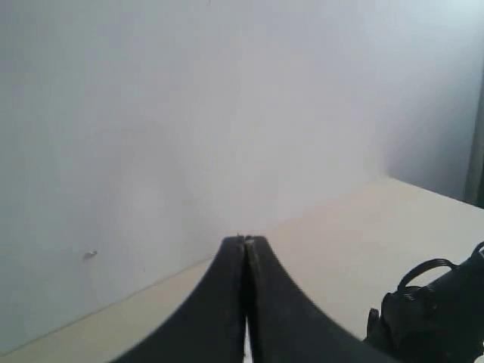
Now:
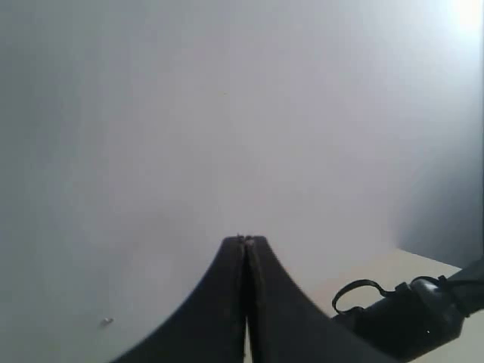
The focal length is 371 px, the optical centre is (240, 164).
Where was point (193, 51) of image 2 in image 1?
out of view
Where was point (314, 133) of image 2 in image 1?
[312, 55]
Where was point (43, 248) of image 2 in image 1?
[11, 184]
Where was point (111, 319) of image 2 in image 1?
[95, 252]
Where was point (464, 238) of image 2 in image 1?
[453, 165]
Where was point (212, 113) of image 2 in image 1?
[196, 29]
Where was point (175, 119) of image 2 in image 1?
[153, 36]
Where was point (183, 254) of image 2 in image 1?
[168, 187]
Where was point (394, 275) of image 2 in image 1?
[382, 204]
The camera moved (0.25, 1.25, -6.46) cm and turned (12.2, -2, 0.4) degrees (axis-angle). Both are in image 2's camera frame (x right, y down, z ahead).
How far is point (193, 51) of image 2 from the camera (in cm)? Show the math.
Same point in image 1: out of view, so can't triangulate
Estimated depth: about 69.0 cm
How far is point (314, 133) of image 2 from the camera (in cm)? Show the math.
Same point in image 1: (312, 55)
Lens distortion: small
Corrected for the turn = (312, 55) rotated by (-12.2, 2, -0.4) degrees = (322, 136)
Disparity in x = 322 - 314 = 8 px, too small to triangulate
Estimated depth: about 89.6 cm
